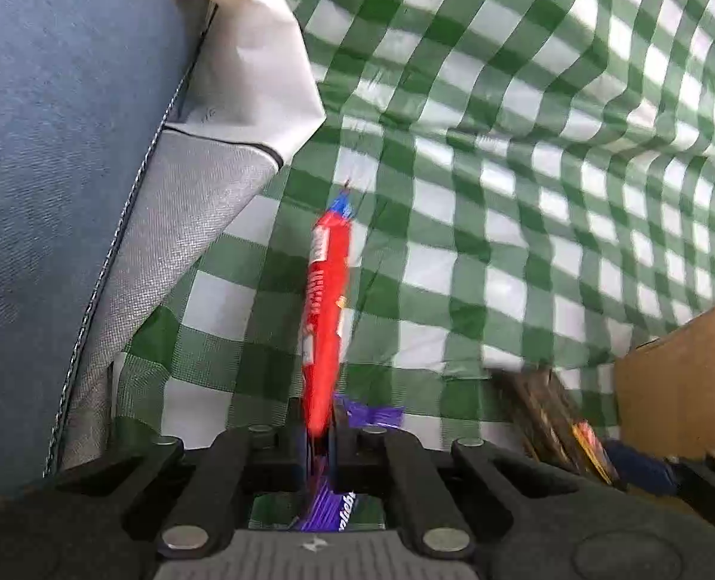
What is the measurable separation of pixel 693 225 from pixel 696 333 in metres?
0.283

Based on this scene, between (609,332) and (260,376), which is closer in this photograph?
(260,376)

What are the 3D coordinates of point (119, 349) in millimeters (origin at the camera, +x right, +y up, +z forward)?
(-103, -26, 173)

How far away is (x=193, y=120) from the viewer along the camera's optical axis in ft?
0.838

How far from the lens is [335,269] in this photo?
17.7 cm

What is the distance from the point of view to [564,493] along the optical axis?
0.068m

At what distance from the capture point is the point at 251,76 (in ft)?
0.704

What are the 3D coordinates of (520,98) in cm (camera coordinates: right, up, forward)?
(14.7, 16.9, 35.0)

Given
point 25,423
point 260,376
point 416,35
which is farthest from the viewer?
point 416,35

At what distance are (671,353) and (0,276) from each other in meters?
0.362

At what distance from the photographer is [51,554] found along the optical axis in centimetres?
4.5

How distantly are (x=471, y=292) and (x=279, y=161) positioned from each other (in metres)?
0.147

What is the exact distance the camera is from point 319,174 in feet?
0.916

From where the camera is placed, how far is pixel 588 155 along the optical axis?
393 mm

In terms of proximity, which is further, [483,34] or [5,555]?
[483,34]

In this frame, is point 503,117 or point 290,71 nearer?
point 290,71

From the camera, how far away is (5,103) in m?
0.084

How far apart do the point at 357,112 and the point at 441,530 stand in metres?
0.321

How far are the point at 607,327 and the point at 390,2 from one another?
1.001 ft

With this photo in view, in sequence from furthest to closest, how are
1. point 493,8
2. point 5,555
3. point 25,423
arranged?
point 493,8, point 25,423, point 5,555

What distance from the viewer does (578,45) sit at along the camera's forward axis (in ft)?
0.970

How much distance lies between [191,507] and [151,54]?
0.617 feet

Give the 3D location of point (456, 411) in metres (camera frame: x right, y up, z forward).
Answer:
(0.057, -0.068, 0.242)
